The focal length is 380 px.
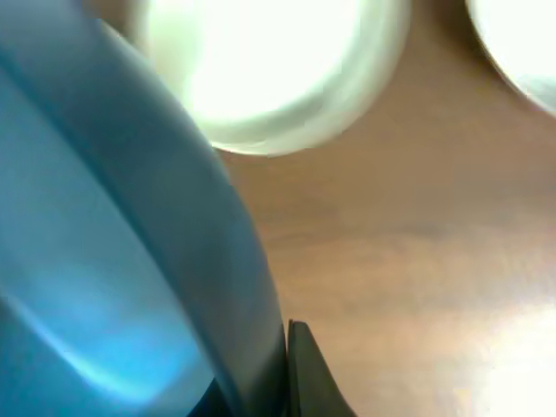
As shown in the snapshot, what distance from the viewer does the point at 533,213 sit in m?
0.279

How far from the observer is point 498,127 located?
0.282m

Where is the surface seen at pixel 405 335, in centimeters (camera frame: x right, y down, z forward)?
(10.3, 10.2, 30.7)

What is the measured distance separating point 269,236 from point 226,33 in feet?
0.604

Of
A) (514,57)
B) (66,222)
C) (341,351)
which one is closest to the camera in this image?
(66,222)

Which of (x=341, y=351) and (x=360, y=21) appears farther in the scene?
(x=341, y=351)

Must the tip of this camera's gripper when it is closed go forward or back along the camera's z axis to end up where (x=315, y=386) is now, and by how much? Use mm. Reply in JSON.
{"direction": "back", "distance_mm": 30}

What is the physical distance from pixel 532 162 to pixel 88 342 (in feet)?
0.997

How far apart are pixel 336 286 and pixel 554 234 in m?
0.163

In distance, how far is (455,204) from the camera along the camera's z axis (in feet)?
0.957

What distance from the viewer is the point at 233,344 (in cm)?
6.6

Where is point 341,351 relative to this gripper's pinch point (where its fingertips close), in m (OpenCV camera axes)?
(0.057, 0.087, 0.226)

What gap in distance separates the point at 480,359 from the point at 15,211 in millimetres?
320

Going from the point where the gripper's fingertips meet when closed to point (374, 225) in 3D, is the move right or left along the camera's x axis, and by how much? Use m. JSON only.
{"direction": "right", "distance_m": 0.082}

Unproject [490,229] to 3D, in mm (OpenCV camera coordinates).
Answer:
(159, 16, 287)

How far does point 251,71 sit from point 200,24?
67 mm

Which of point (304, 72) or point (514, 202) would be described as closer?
point (514, 202)

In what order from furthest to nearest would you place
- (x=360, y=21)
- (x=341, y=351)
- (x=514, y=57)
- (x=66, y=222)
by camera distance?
(x=341, y=351) > (x=360, y=21) > (x=514, y=57) > (x=66, y=222)

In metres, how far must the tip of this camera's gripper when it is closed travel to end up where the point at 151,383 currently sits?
0.076

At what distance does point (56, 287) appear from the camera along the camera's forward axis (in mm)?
143

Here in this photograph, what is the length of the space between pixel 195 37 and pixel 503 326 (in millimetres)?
349

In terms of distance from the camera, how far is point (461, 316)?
29.5 centimetres

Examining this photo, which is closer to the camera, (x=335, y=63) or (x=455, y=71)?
(x=455, y=71)

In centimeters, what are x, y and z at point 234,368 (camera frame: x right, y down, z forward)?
(-0.8, 2.8, 6.4)

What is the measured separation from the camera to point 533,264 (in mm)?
281

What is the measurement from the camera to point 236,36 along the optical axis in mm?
327

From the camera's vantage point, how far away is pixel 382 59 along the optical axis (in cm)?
29.9
